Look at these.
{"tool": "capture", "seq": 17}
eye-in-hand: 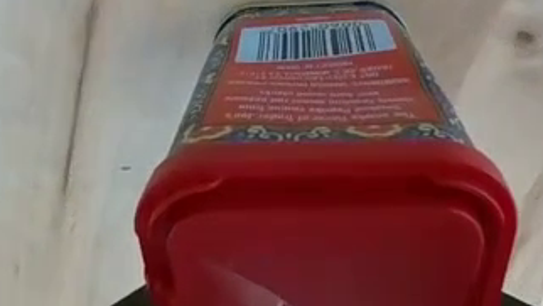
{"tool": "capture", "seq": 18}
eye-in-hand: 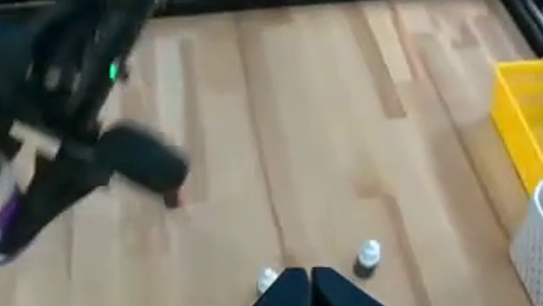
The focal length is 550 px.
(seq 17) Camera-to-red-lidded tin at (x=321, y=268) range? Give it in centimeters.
7 centimeters
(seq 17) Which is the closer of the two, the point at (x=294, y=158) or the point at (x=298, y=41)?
the point at (x=294, y=158)
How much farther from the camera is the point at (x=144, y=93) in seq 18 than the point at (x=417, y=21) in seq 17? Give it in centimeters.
48 centimeters
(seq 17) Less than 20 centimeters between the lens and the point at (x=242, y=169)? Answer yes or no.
yes
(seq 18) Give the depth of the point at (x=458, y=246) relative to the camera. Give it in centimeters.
50 centimeters
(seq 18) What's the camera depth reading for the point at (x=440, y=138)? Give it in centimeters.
58 centimeters
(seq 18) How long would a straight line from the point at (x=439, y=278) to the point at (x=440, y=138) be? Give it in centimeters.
17 centimeters
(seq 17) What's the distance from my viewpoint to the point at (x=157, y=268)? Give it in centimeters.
7 centimeters
